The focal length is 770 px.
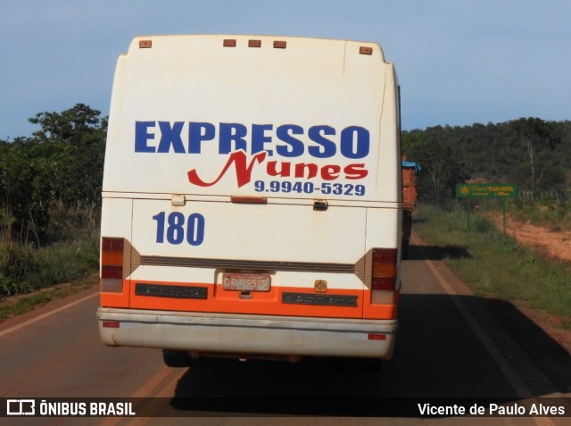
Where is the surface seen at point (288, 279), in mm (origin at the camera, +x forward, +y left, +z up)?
(6422, -26, -557)

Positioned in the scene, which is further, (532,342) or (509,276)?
(509,276)

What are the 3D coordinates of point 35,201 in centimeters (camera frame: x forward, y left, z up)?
(2145, 696, 32)

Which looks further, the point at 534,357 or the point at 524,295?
the point at 524,295

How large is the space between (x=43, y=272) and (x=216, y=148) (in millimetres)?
9914

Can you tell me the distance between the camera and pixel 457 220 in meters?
36.9

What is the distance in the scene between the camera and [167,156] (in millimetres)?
6523

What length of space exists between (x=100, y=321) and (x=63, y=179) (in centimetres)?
2147

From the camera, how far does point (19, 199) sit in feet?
68.0

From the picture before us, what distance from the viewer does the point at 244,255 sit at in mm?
6465

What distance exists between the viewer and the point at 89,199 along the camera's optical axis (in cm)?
2756

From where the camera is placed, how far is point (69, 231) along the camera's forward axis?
74.3 ft

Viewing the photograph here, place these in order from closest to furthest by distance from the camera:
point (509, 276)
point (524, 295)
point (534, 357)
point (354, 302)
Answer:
point (354, 302) < point (534, 357) < point (524, 295) < point (509, 276)

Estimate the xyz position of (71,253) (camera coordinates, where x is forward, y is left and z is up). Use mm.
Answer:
(17953, 4970, -934)

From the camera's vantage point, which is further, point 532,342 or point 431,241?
point 431,241

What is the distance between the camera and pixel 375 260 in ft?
21.0

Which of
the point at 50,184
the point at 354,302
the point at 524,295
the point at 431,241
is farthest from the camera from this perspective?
the point at 431,241

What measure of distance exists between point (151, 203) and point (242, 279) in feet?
3.28

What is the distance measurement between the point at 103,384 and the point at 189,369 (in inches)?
42.3

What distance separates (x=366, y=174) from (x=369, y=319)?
3.92ft

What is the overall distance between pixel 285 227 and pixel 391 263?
3.02 feet

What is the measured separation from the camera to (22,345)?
965 cm

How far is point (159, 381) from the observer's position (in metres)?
7.88
